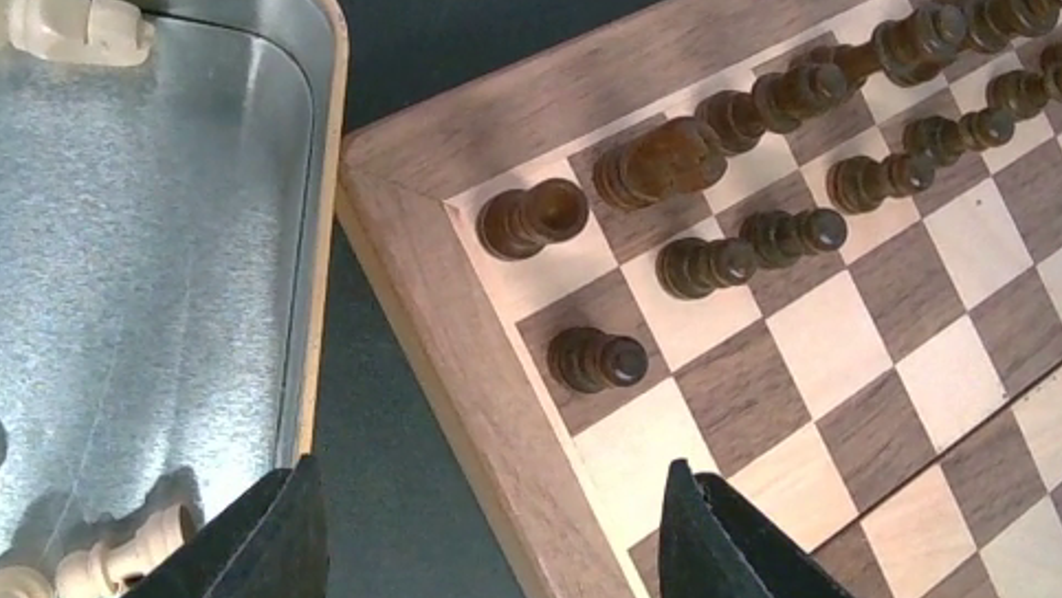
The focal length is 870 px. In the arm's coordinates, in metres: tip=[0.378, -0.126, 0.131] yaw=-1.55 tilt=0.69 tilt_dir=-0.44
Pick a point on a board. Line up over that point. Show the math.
Board: pixel (819, 383)
Spot straight below the gripper: (327, 433)
Gap right in the picture: about 0.123 m
Gap up in the picture: about 0.012 m
Picture right, in the arm's axes = (cos(yaw), sin(yaw)) = (cos(-1.55), sin(-1.55)) = (0.021, -1.000)
Picture up, in the arm's axes = (-sin(yaw), cos(yaw)) = (1.000, 0.021)
Move = gap right * picture right + gap up * picture up = 0.123 * (0.021, -1.000) + 0.012 * (1.000, 0.021) = (0.015, -0.123) m
Target = tip + move = (0.378, -0.126) + (0.015, -0.123) = (0.393, -0.249) m
Length of the move = sqrt(0.015^2 + (-0.123)^2) = 0.124 m
Lined up to begin with (within 0.02 m)? 0.124 >= 0.02, so no
